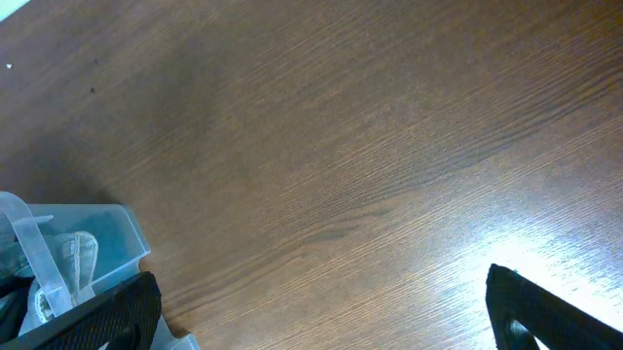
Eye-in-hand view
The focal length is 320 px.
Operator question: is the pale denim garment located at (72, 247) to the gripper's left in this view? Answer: Yep
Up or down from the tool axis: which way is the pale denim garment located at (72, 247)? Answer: Down
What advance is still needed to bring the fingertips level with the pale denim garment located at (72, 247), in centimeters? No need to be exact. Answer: 15 centimeters
